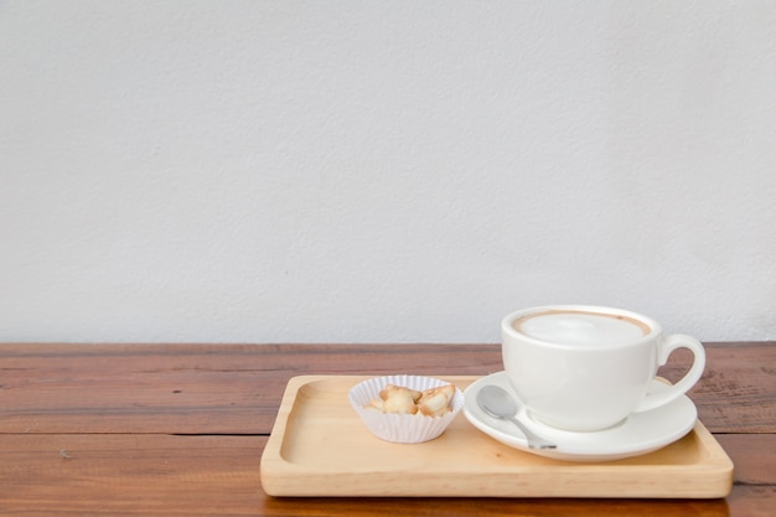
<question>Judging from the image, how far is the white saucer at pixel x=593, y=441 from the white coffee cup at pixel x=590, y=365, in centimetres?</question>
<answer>roughly 5.4 centimetres</answer>
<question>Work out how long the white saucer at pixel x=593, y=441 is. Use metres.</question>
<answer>roughly 0.142 metres</answer>
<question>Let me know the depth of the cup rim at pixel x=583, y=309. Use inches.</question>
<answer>roughly 29.6 inches</answer>
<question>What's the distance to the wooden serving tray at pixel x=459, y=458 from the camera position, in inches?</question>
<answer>roughly 26.8 inches</answer>
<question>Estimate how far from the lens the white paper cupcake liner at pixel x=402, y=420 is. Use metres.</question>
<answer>roughly 0.695 metres</answer>
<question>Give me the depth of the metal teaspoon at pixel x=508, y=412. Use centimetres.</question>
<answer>roughly 72.0 centimetres</answer>
